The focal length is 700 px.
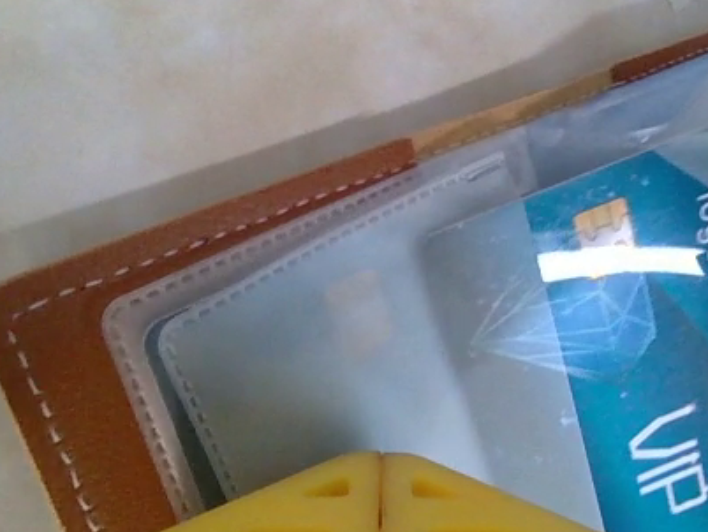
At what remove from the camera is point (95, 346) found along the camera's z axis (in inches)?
3.09

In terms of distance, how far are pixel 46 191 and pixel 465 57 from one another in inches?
2.61

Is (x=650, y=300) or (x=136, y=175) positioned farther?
(x=650, y=300)

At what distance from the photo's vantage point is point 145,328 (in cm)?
8.0

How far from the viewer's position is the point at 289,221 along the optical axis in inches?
3.43

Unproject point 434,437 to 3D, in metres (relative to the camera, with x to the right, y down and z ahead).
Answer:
(0.012, 0.025, 0.103)

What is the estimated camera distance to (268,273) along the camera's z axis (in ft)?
0.279

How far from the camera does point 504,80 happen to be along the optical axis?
115mm

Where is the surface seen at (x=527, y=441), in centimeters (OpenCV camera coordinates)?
(2.7, 2.8, 11.0)

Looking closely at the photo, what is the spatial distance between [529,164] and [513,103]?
0.055 ft

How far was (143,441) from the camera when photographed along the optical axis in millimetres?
81

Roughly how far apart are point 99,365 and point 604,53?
4.05 inches

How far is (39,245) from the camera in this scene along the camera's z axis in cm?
8.1

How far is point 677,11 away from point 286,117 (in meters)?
0.091

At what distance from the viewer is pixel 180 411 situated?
8.2cm

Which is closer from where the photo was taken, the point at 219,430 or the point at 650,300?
the point at 219,430

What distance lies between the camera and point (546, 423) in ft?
0.360

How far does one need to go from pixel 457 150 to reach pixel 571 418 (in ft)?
0.153

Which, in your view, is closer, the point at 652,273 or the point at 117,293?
the point at 117,293

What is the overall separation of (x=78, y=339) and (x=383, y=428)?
0.042 metres

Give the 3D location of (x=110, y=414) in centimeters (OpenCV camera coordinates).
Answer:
(-2.8, 1.7, 8.0)
